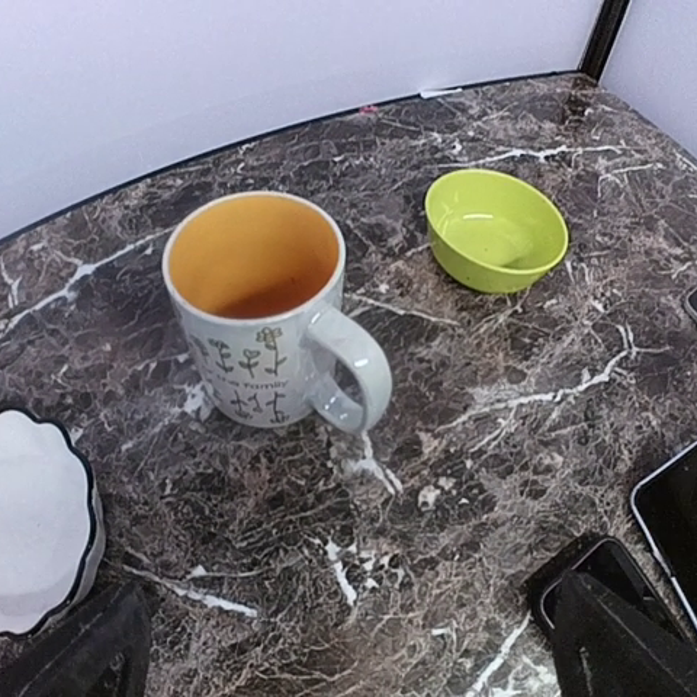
Q1. is the orange-lined mug at pixel <254, 262> left or right of the white scalloped dish at pixel <6, 508> in this picture?
A1. Right.

Q2. Which direction, right or left, gets the orange-lined mug at pixel <254, 262> over to the green bowl at pixel <500, 233>?
A2. Right.

Q3. From what you can see on screen, is the green bowl at pixel <500, 233> up or down from the white scalloped dish at pixel <6, 508>?
A3. Up.

Q4. does moving the white scalloped dish at pixel <6, 508> to the green bowl at pixel <500, 233> mean bringing it closer to the camera or farther from the camera?
A4. Farther.

Q5. Which vertical direction in the image is the orange-lined mug at pixel <254, 262> from the white scalloped dish at pixel <6, 508>? Answer up or down.
A5. Up.

